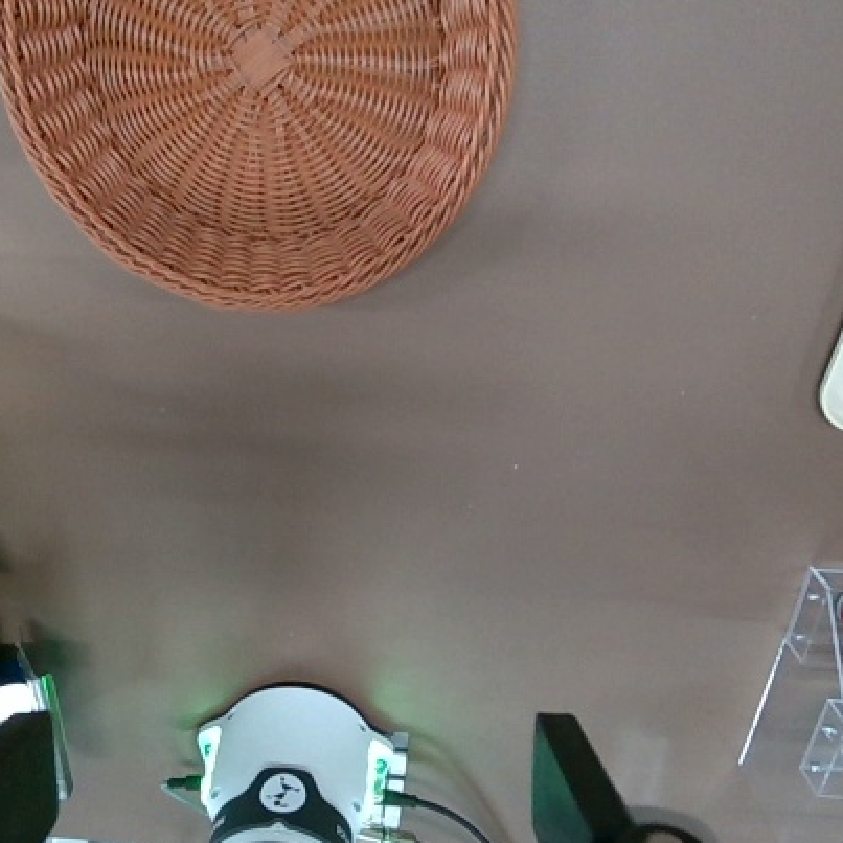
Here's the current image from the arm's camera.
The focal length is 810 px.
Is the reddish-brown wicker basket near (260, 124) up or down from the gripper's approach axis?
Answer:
up
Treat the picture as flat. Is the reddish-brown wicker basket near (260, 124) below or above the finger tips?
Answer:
above
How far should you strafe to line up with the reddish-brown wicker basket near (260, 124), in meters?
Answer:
left by 0.049 m
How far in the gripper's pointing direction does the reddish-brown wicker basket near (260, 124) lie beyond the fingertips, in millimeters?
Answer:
384 mm
